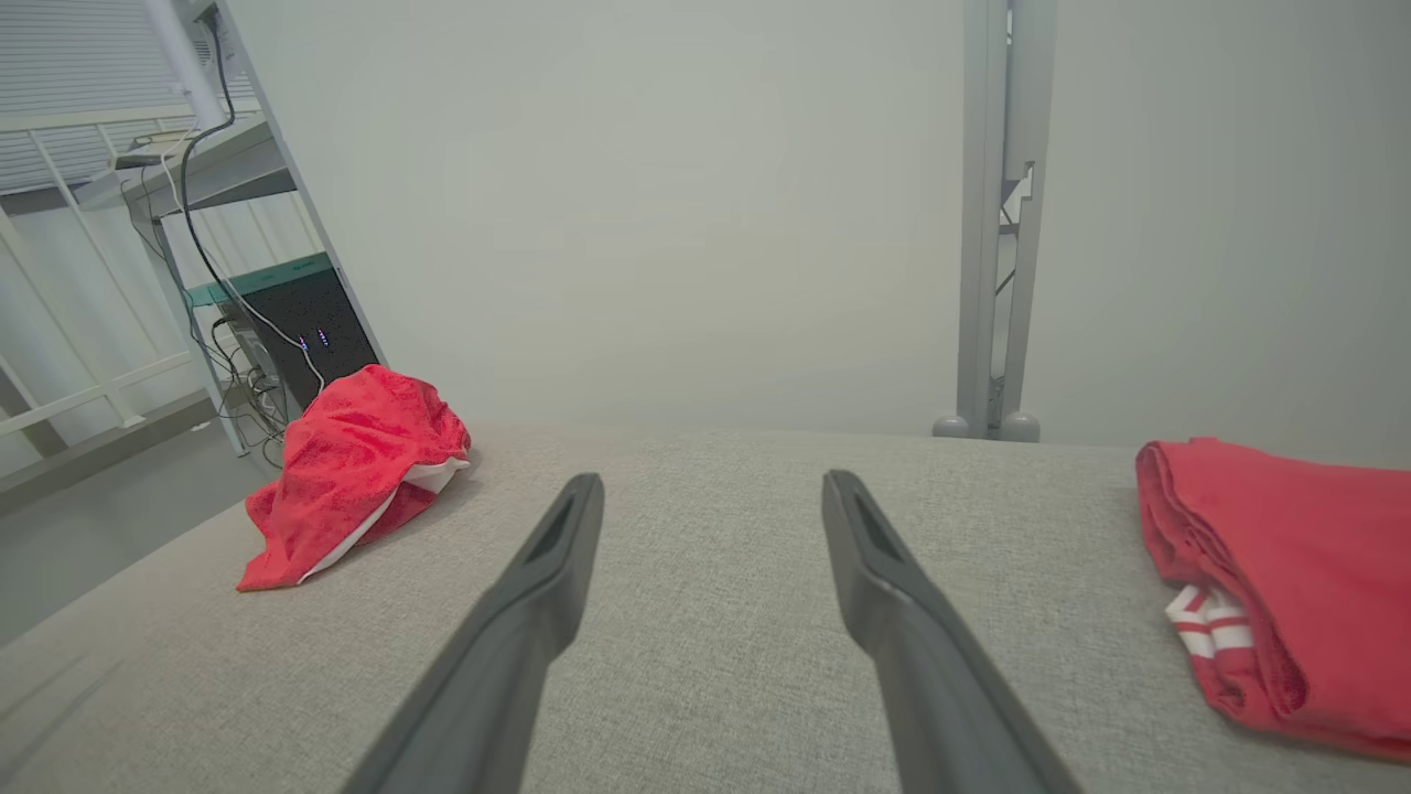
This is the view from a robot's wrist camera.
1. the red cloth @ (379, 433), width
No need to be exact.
Roughly 92 millimeters
